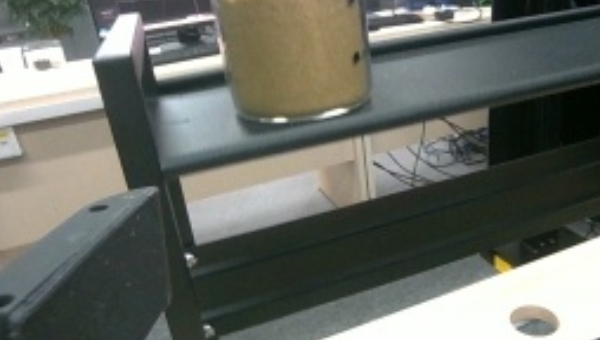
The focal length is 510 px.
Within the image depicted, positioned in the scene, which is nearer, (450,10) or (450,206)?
(450,206)

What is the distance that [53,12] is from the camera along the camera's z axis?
10.066 feet

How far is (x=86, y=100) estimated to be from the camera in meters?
1.436

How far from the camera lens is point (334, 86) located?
0.198 m

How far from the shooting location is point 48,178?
1485 mm

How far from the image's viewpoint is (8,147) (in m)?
1.430

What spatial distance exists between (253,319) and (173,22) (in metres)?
1.765

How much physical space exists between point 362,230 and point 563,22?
188mm

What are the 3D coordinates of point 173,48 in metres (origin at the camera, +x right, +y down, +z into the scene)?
(-0.444, -0.434, 1.888)

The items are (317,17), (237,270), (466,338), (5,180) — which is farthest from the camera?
(5,180)

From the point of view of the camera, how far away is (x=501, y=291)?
50.2 centimetres

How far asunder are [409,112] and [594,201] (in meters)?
0.245

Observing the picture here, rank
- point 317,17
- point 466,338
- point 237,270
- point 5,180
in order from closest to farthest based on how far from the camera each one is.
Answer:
point 317,17 < point 237,270 < point 466,338 < point 5,180

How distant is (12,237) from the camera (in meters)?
1.517

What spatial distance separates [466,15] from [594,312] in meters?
1.586

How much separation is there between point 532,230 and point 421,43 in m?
0.157

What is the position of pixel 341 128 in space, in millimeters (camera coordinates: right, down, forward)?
(16, -15, 188)

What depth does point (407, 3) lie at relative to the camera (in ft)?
6.799

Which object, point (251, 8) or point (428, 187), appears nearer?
point (251, 8)

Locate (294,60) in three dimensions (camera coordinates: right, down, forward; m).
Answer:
(-0.002, -0.042, 0.197)

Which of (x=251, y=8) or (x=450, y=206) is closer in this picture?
(x=251, y=8)

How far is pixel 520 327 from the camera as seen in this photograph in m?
0.451

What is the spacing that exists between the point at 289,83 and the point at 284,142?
24mm
